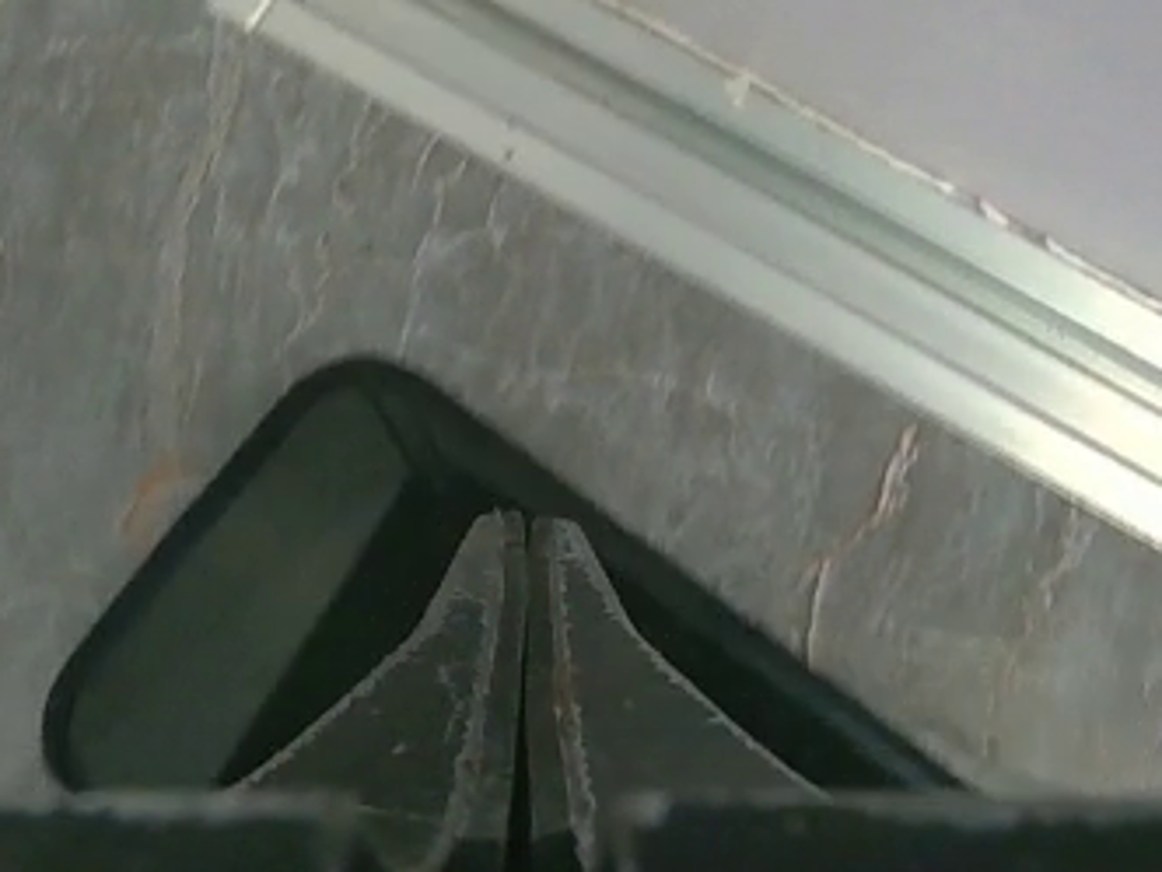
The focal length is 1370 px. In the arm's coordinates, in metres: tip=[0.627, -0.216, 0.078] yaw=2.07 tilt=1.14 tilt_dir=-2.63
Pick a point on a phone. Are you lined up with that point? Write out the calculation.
Phone: pixel (222, 604)
Going straight down, the gripper lands at: (544, 600)
Error right in the image ≈ -0.045 m
Error up in the image ≈ -0.002 m
Image right, in the arm's axes = (cos(yaw), sin(yaw)) = (cos(2.07), sin(2.07)) = (-0.479, 0.878)
Image up, in the arm's axes = (-sin(yaw), cos(yaw)) = (-0.878, -0.479)
Move = error right × image right + error up × image up = -0.045 × (-0.479, 0.878) + (-0.002) × (-0.878, -0.479) = (0.023, -0.039) m
Target = tip + move = (0.627, -0.216) + (0.023, -0.039) = (0.650, -0.255) m
Length of the move = √(0.023² + (-0.039)²) = 0.045 m
Lined up (within 0.02 m)? 0.045 ≥ 0.02, so no
